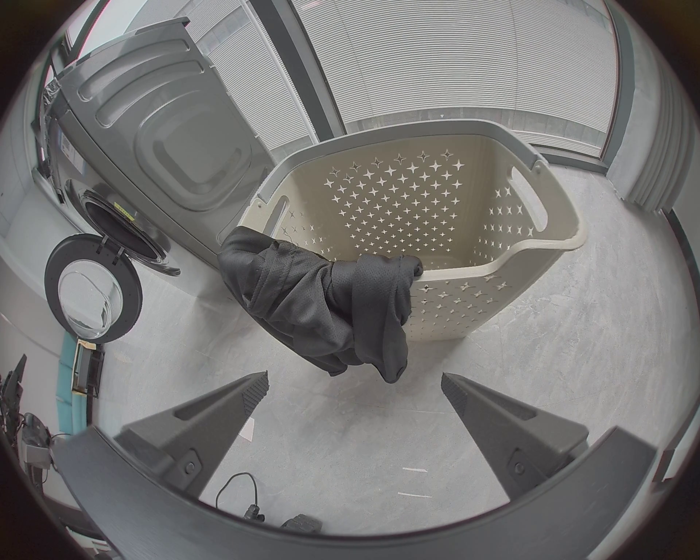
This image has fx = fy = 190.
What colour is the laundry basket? Beige with a grey rim
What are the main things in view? A basket, a dark garment, a washing machine with its round door open, windows and gripper jaws
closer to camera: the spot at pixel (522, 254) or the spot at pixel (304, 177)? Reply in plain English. Looking at the spot at pixel (522, 254) and the spot at pixel (304, 177), what sits nearer the lens is the spot at pixel (522, 254).
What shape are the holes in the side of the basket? The holes are shaped like four-pointed stars.
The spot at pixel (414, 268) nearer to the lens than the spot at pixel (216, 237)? Yes.
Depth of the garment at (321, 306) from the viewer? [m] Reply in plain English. The garment at (321, 306) appears at a camera distance of 0.155 m.
